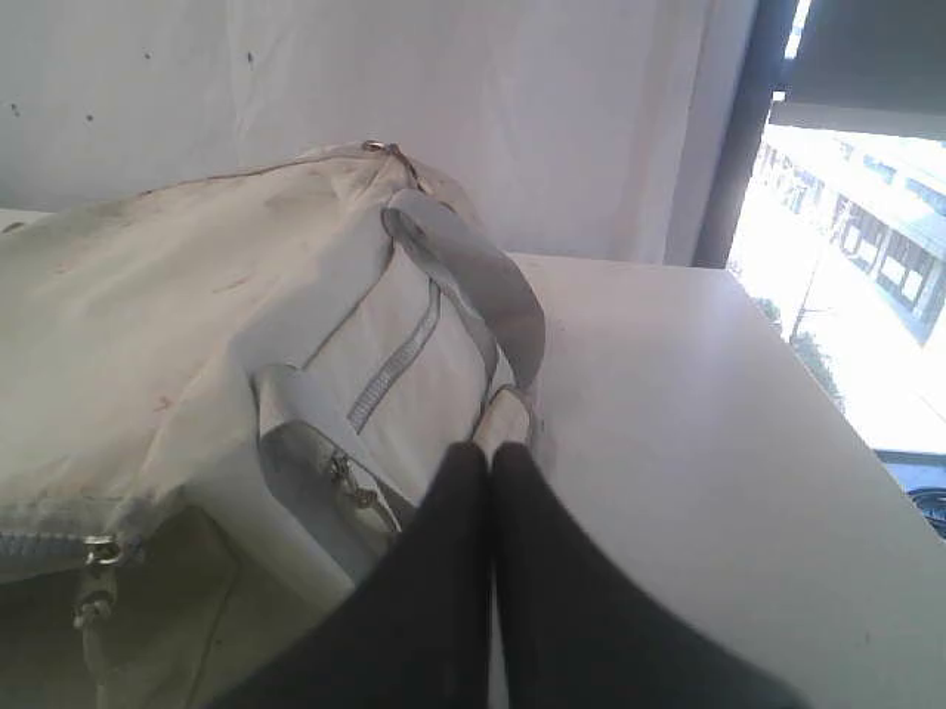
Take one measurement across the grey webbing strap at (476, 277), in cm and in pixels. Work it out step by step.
Actual size ≈ 3.8 cm
Edge pixels: (458, 293), (505, 254)
Size in the image = √((505 - 458)² + (293 - 254)²) = 61 px
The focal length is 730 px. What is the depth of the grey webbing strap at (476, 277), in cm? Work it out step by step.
Depth = focal length × actual size / size in the image = 730 × 3.8 / 61 = 45.5 cm
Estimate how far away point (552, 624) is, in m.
0.069
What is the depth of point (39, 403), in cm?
25.2
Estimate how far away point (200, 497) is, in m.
0.196
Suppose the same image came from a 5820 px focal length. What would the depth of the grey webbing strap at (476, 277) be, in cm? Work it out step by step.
Depth = focal length × actual size / size in the image = 5820 × 3.8 / 61 = 362.6 cm
